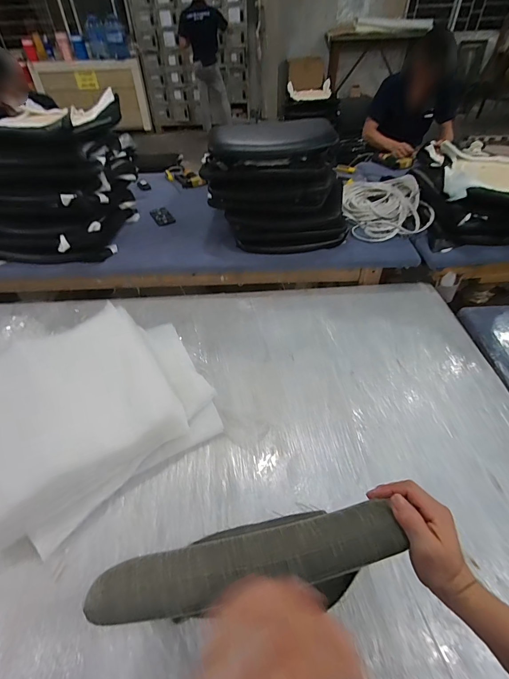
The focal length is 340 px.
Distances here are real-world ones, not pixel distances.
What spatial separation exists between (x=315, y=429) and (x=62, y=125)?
1.238 metres

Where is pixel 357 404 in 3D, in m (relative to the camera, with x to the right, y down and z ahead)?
(0.300, 0.188, 0.985)

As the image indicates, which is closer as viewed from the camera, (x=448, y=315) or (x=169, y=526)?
(x=169, y=526)

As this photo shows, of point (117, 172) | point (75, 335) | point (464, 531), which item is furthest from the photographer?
point (117, 172)

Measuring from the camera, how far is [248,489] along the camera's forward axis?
2.729 ft

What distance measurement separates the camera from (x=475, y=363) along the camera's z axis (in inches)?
42.06

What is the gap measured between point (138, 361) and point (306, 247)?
783 millimetres

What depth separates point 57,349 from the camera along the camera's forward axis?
1.016 m

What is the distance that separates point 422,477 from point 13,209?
156.9 cm

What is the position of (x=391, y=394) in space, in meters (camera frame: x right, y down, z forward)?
(0.403, 0.162, 1.000)

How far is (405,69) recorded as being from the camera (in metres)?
2.020

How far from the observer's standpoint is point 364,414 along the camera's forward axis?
961 mm

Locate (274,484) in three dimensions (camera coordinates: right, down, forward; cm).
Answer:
(4.9, 35.9, 84.0)

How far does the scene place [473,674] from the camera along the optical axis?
0.589m

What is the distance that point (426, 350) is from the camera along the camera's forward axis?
1121mm

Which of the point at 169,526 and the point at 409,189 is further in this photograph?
the point at 409,189

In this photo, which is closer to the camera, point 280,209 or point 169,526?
point 169,526

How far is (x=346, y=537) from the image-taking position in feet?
1.333

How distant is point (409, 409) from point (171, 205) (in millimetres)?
1376

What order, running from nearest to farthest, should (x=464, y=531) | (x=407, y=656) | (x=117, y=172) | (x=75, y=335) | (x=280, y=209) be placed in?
(x=407, y=656) < (x=464, y=531) < (x=75, y=335) < (x=280, y=209) < (x=117, y=172)

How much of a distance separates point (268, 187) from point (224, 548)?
1082mm

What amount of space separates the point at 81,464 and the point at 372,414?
0.751m

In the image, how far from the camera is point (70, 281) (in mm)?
1380
